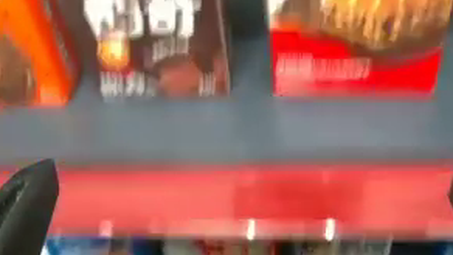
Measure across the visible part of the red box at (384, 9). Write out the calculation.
Physical size ≈ 9.5 cm
Edge pixels: (267, 9), (450, 9)
Size in the image = 450 − 267 = 183 px
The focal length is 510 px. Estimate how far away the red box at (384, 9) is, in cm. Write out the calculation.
Depth = focal length × physical size / size in the image = 510 × 9.5 / 183 = 26.5 cm
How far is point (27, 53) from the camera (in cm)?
31.8
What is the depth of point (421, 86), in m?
0.30
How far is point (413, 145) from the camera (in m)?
0.28
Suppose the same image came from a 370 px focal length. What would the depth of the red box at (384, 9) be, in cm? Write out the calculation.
Depth = focal length × physical size / size in the image = 370 × 9.5 / 183 = 19.2 cm
